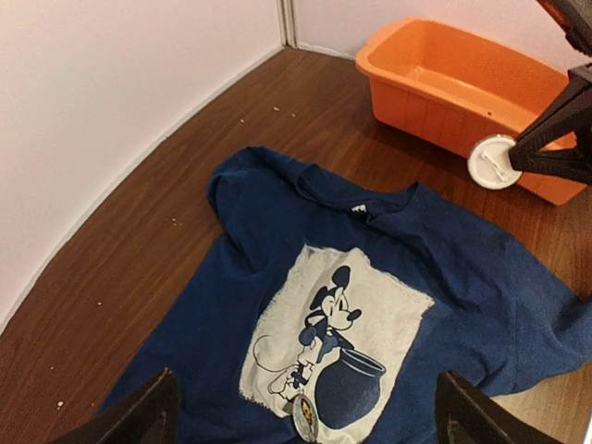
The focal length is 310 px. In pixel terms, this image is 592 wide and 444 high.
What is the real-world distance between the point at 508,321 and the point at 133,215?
0.464 metres

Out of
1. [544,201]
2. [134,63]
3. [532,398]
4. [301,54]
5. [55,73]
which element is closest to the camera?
[532,398]

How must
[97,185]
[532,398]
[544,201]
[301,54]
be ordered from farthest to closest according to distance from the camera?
1. [301,54]
2. [97,185]
3. [544,201]
4. [532,398]

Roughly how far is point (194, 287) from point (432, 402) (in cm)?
26.2

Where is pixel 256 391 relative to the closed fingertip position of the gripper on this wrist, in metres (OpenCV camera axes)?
(-0.043, 0.090, 0.157)

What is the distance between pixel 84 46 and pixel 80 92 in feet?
0.211

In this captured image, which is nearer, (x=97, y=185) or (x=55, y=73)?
(x=55, y=73)

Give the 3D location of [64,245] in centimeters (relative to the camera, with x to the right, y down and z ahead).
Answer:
(-35.7, 2.2, 36.8)

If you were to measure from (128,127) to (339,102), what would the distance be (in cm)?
34.7

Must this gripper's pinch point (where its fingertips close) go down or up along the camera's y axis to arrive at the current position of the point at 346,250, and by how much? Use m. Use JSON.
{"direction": "up", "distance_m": 0.032}

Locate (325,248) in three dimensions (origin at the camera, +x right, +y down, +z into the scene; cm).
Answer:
(2.2, 1.9, 33.3)

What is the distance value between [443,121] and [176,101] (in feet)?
1.414

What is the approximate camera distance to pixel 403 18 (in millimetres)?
491

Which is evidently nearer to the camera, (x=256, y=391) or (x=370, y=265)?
(x=256, y=391)

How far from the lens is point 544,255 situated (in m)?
0.308

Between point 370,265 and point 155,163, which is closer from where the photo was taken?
point 370,265

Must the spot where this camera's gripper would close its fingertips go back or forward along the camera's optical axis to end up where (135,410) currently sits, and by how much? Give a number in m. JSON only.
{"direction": "back", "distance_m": 0.028}

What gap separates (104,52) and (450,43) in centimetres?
57.2

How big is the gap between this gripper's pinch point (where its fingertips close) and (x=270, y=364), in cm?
18.6

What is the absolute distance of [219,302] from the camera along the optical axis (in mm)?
302

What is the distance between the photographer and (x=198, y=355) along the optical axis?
0.906 ft

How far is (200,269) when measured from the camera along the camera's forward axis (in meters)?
0.330

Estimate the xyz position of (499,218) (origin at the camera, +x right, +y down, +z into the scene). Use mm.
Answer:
(246, -15, 341)

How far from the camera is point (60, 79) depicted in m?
0.291

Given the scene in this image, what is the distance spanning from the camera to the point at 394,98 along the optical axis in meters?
0.371

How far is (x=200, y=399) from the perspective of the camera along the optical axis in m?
0.246

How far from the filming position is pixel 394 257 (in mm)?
320
